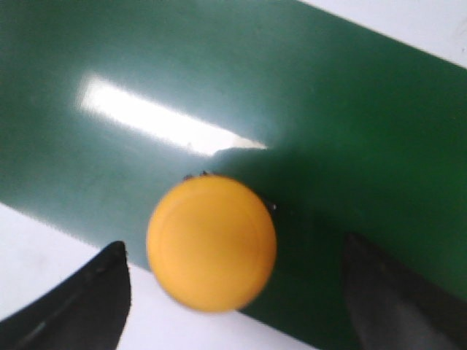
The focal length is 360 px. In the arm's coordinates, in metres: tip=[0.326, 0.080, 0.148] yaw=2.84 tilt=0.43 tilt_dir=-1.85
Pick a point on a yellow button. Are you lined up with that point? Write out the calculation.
Yellow button: pixel (212, 243)
Spot straight below the gripper: (240, 265)
Offset right in the image ≈ -0.009 m
Offset up in the image ≈ 0.007 m
Image right, in the arm's axes = (cos(yaw), sin(yaw)) = (cos(2.84), sin(2.84)) = (-0.955, 0.297)
Image up, in the arm's axes = (-sin(yaw), cos(yaw)) = (-0.297, -0.955)
Move = offset right × image right + offset up × image up = -0.009 × (-0.955, 0.297) + 0.007 × (-0.297, -0.955) = (0.007, -0.009) m
Target = tip + move = (0.326, 0.080) + (0.007, -0.009) = (0.333, 0.071) m
Length of the move = √(0.007² + (-0.009)²) = 0.011 m
Lined up (within 0.02 m)? 0.011 < 0.02, so yes
